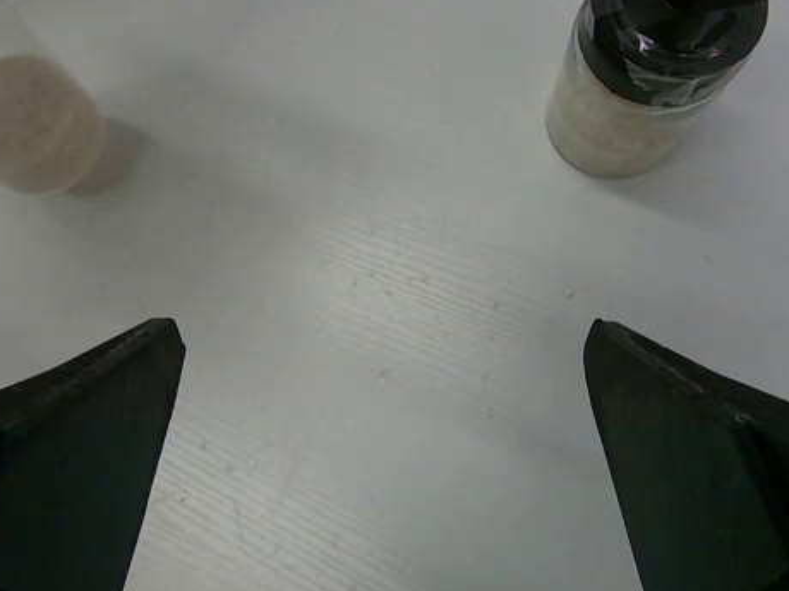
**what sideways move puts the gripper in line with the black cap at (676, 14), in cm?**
Roughly 10 centimeters right.

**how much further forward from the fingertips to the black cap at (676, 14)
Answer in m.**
Approx. 0.13 meters.

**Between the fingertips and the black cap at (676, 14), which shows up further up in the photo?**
The black cap at (676, 14) is further up in the photo.

